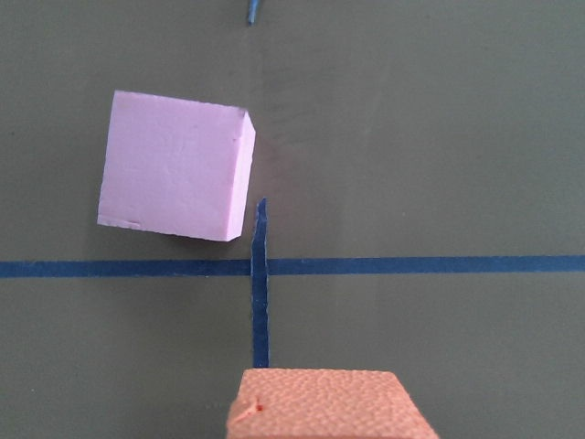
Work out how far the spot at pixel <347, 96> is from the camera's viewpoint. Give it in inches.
About 10.3 inches.
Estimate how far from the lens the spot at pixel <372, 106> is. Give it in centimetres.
About 26.1 centimetres.
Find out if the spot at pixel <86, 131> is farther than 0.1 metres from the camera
Yes.
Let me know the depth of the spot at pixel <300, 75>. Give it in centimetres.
About 26.1 centimetres.
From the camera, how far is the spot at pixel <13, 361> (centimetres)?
About 25.5 centimetres.
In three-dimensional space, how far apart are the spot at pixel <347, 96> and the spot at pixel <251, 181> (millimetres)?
About 79 millimetres.
